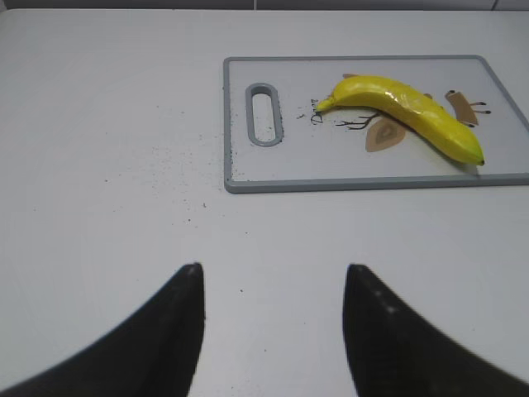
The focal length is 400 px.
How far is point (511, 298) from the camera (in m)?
0.352
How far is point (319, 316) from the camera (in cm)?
34.3
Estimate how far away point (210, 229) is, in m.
0.396
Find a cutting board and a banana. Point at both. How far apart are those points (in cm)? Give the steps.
Cutting board: at (345, 149), depth ≈ 45.9 cm
Banana: at (388, 95), depth ≈ 47.3 cm
Gap across the image ≈ 8.2 cm
Depth gap = 47.3 - 45.9 = 1.4 cm
Total distance = sqrt(gap across the image^2 + depth gap^2) = sqrt(8.2^2 + 1.4^2) = 8.3 cm
